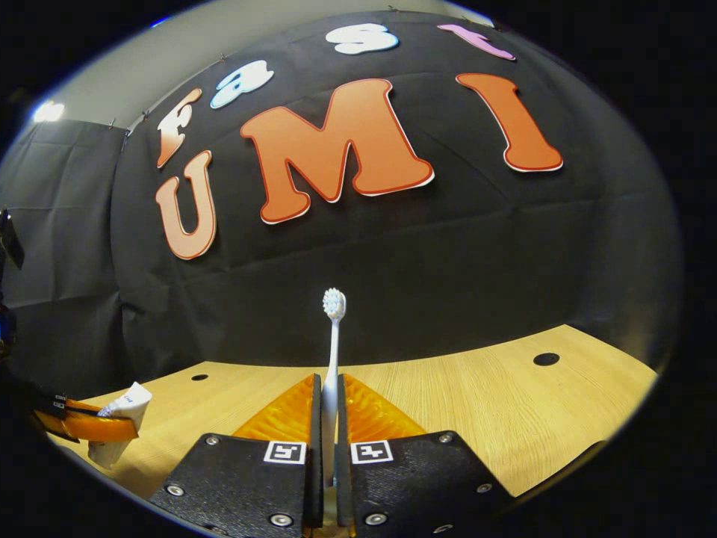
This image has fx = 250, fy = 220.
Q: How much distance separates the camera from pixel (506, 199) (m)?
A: I'd estimate 0.366 m.
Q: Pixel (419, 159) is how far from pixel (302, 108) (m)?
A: Just about 0.281 m.
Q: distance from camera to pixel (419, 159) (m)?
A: 0.381 m from the camera.
